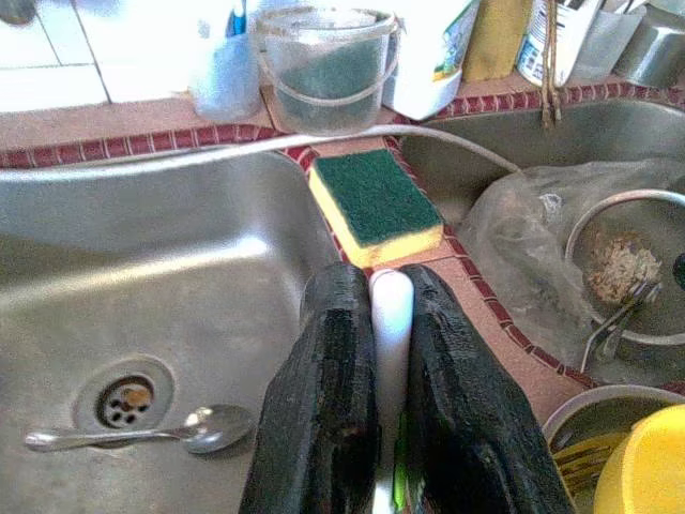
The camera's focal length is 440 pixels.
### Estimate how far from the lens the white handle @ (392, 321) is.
roughly 75 mm

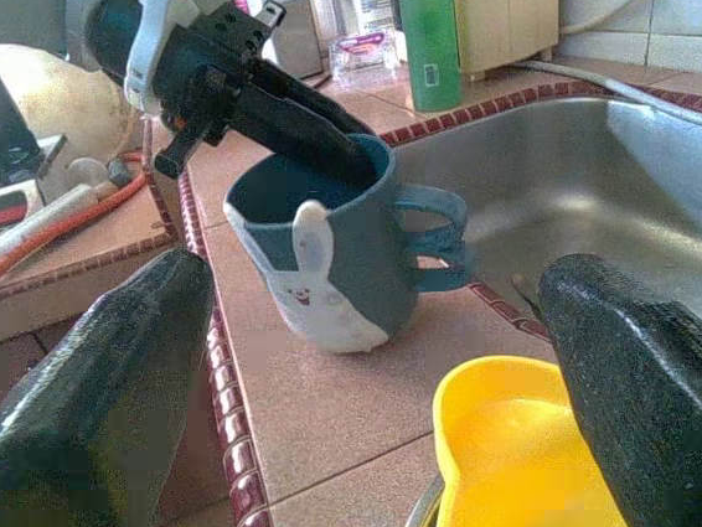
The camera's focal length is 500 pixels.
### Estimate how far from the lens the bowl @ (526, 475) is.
roughly 144 mm

